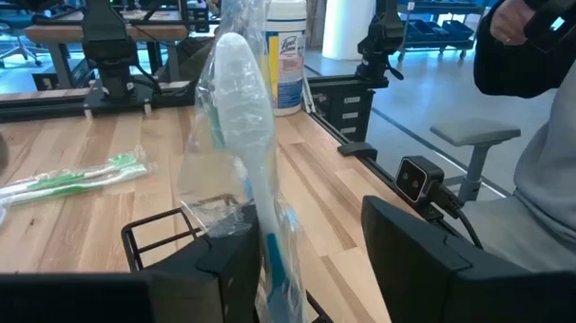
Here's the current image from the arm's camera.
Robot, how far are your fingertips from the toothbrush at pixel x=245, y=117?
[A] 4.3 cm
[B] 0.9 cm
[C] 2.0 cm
[A] 4.3 cm
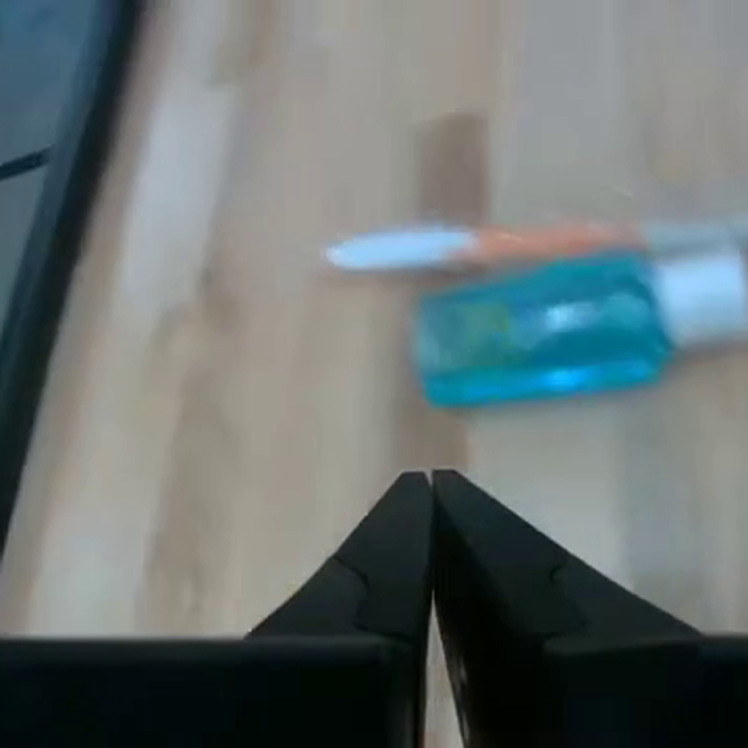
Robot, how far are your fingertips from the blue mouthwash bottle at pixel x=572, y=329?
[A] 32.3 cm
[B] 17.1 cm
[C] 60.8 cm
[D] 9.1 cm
[D] 9.1 cm
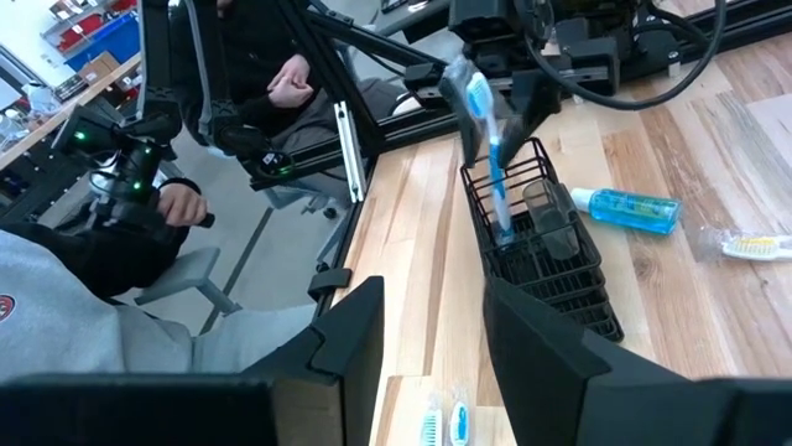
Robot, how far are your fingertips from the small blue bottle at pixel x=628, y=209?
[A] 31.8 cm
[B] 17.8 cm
[A] 31.8 cm
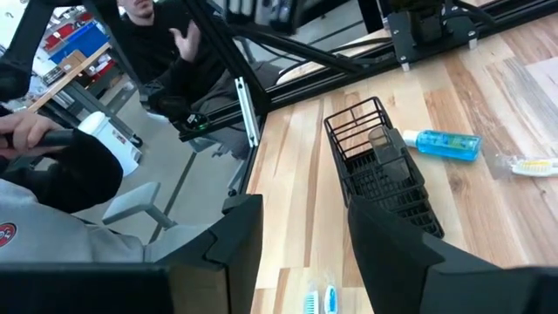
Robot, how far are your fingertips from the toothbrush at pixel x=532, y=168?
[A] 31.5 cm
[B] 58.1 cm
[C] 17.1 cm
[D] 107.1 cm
[A] 31.5 cm
